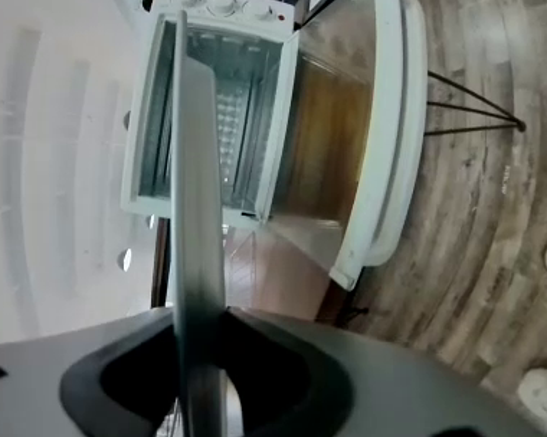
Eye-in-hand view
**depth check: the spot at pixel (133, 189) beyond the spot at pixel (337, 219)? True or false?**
True

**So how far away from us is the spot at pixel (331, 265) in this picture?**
Looking through the camera, the spot at pixel (331, 265) is about 0.237 meters away.

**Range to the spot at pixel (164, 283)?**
Seen from the camera, the spot at pixel (164, 283) lies at a depth of 0.941 meters.

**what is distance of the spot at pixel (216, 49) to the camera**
The z-distance from the camera to the spot at pixel (216, 49) is 0.358 meters.

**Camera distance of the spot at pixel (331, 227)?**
The depth at the spot at pixel (331, 227) is 0.244 meters.

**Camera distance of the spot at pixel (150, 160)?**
The camera is separated from the spot at pixel (150, 160) by 0.341 meters.

